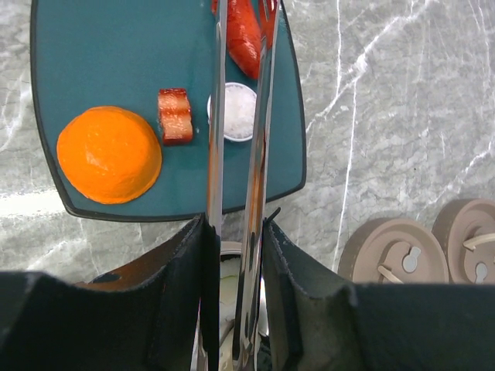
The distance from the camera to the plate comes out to 20.5 cm.
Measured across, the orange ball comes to 5.9 cm.
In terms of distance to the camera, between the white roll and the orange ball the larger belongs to the white roll.
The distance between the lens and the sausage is 21.7 cm.
